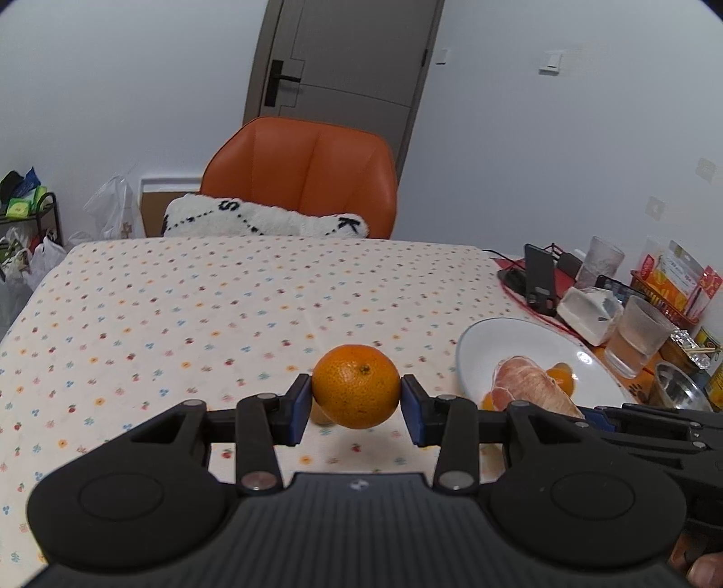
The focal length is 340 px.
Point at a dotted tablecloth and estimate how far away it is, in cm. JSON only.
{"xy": [181, 307], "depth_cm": 30.7}
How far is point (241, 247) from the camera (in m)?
0.442
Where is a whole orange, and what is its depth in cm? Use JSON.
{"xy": [356, 386], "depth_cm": 13.9}
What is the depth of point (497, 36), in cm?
100.6
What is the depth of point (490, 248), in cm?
123.0
